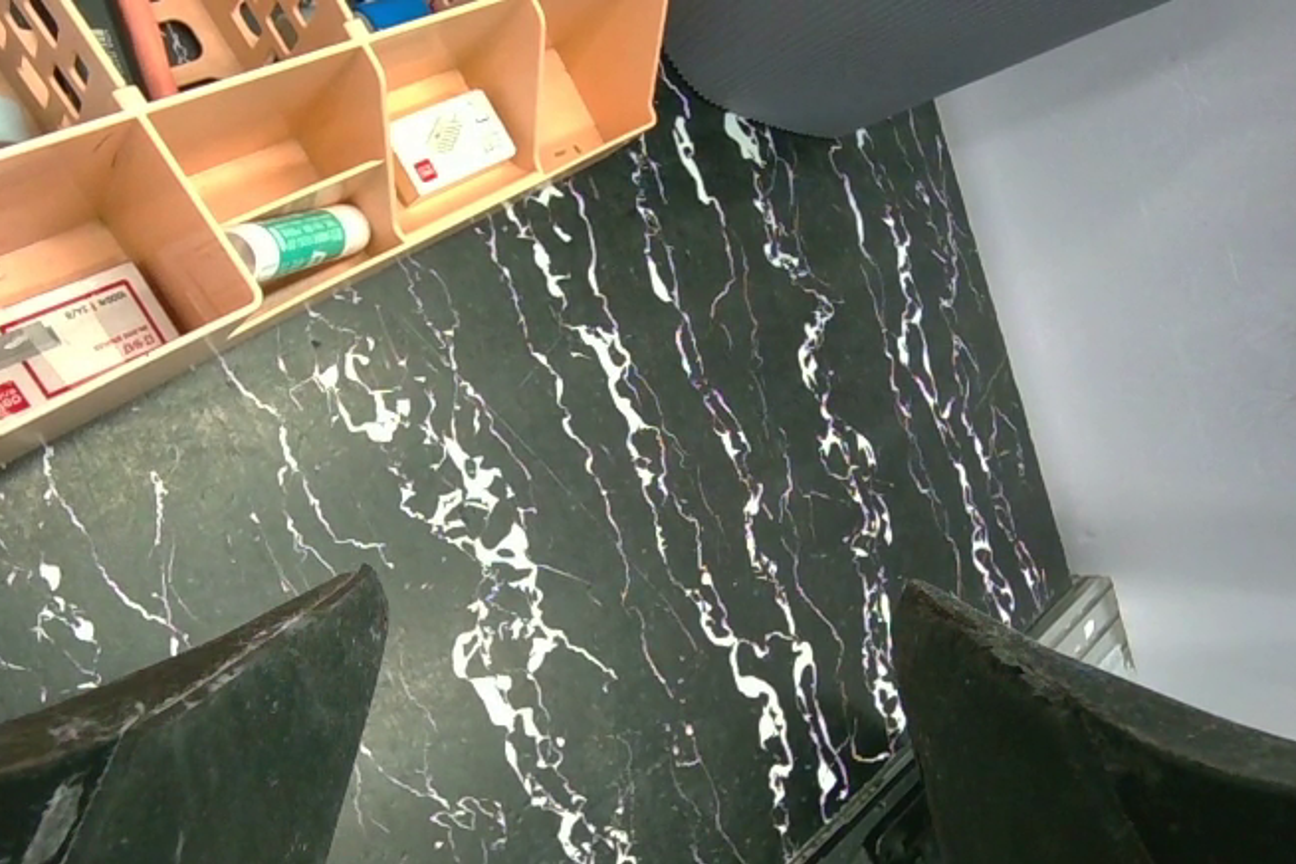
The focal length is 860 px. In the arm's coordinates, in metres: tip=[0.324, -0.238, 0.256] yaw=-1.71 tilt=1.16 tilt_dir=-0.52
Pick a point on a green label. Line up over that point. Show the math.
Green label: pixel (306, 232)
Spot straight below the gripper: (248, 601)
Offset right in the picture ≈ -0.005 m (as if seen from straight overhead; perspective puts the point's pixel right of the landing spot)
Offset up in the picture ≈ 0.129 m
Picture right, in the arm's axes = (cos(yaw), sin(yaw)) = (cos(-1.71), sin(-1.71)) = (-0.139, -0.990)
Picture up, in the arm's axes = (-sin(yaw), cos(yaw)) = (0.990, -0.139)
Move = offset right × picture right + offset up × picture up = -0.005 × (-0.139, -0.990) + 0.129 × (0.990, -0.139) = (0.128, -0.013) m
Goal = tip + move = (0.324, -0.238) + (0.128, -0.013) = (0.452, -0.251) m
Distance to move = √(0.128² + (-0.013)²) = 0.129 m
Lined up before moving (within 0.02 m)? 0.129 ≥ 0.02, so no
